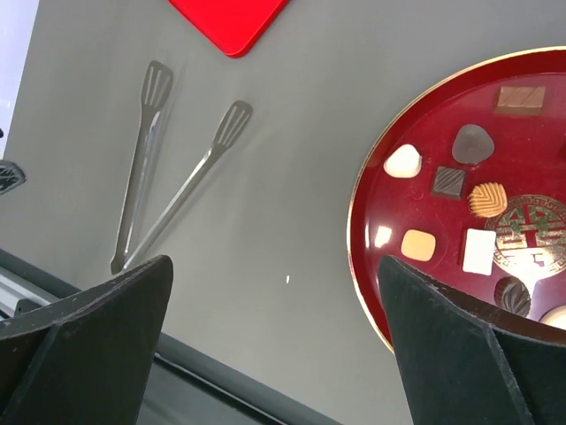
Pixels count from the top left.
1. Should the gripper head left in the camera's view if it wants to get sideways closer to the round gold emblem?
no
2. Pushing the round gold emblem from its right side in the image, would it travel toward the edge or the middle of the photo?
the middle
